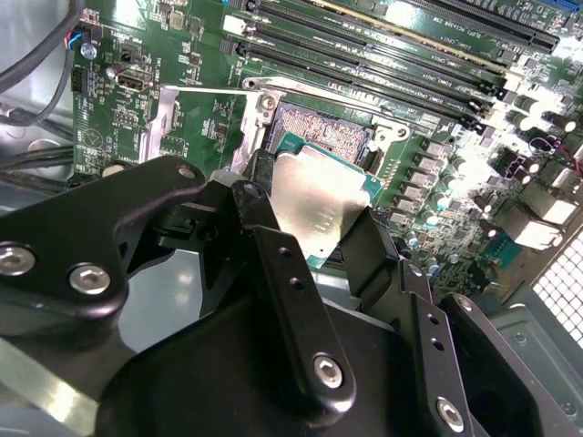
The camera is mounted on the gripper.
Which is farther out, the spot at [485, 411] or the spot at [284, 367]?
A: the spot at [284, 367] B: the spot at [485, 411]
B
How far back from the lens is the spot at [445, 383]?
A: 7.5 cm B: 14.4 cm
A
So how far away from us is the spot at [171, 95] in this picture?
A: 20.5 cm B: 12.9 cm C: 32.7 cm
A
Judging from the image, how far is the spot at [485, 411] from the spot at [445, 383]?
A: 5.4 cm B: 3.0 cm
B
